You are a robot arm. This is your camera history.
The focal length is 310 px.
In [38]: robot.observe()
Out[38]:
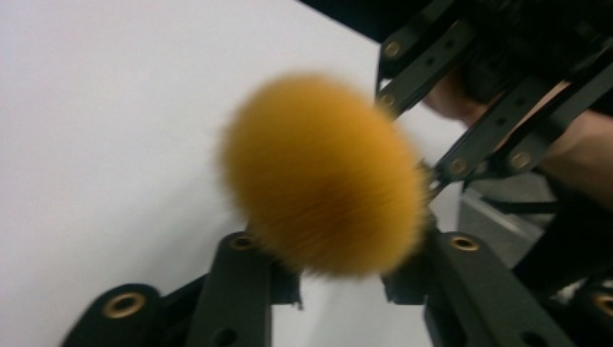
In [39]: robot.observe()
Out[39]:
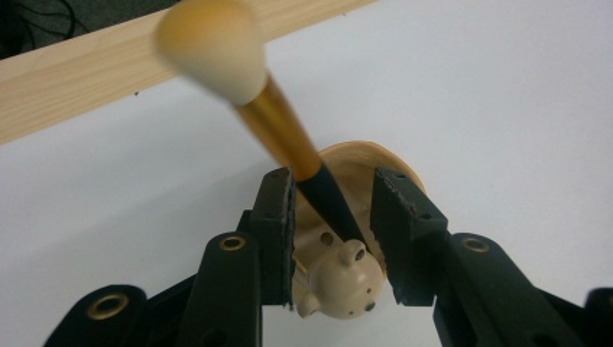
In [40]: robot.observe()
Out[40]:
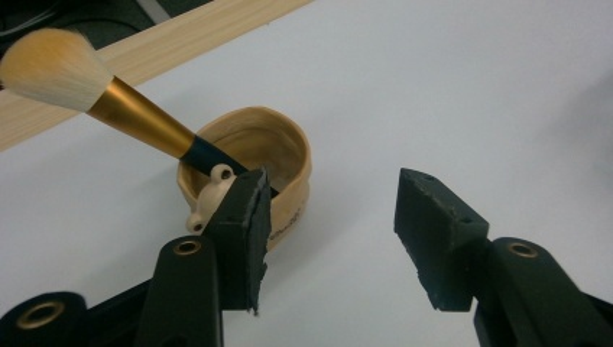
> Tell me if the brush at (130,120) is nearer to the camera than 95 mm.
No.
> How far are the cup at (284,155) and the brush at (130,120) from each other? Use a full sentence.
Taking depth into account, the cup at (284,155) and the brush at (130,120) are 99 mm apart.
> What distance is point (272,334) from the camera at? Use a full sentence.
From where the picture was taken, point (272,334) is about 211 mm away.
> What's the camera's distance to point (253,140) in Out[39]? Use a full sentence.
The distance from the camera to point (253,140) in Out[39] is 240 mm.
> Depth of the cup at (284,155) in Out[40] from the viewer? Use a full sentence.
Relative to the camera, the cup at (284,155) in Out[40] sits at a depth of 218 mm.
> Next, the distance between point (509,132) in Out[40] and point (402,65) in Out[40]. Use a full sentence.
Point (509,132) in Out[40] and point (402,65) in Out[40] are 123 mm apart.
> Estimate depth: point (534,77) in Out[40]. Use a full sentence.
Point (534,77) in Out[40] has a depth from the camera of 331 mm.
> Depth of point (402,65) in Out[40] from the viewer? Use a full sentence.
The photo places point (402,65) in Out[40] at a depth of 329 mm.
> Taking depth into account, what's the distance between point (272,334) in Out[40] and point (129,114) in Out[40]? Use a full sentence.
In the real scene, point (272,334) in Out[40] and point (129,114) in Out[40] are separated by 163 mm, point to point.
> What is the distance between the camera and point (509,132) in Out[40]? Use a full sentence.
The distance from the camera to point (509,132) in Out[40] is 298 mm.
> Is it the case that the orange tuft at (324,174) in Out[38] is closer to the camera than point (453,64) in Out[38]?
Yes.
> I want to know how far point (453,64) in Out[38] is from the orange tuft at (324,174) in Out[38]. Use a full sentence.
Measured point to point, point (453,64) in Out[38] and the orange tuft at (324,174) in Out[38] are 98 mm apart.
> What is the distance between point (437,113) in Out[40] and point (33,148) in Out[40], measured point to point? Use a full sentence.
Measured in 3D, the distance from point (437,113) in Out[40] to point (33,148) in Out[40] is 362 mm.
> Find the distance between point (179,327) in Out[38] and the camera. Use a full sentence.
Point (179,327) in Out[38] sits 63 mm from the camera.
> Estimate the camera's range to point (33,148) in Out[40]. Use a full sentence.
Along the camera's viewing axis, point (33,148) in Out[40] is 264 mm out.
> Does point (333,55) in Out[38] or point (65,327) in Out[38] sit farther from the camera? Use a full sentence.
Out of point (333,55) in Out[38] and point (65,327) in Out[38], the one further from the camera is point (333,55) in Out[38].
